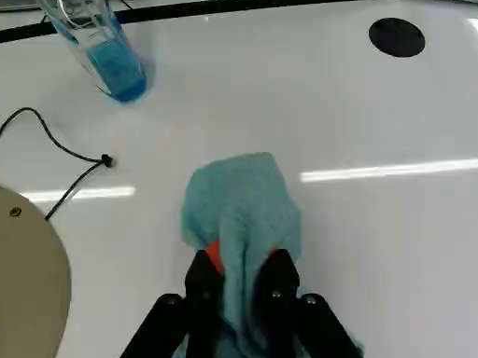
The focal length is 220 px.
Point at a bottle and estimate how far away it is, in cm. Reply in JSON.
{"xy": [72, 0], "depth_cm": 21.9}
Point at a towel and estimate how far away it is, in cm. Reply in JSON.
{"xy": [237, 205], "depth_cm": 13.7}
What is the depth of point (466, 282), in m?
0.247
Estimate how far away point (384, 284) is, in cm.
24.9
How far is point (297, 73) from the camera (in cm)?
34.3
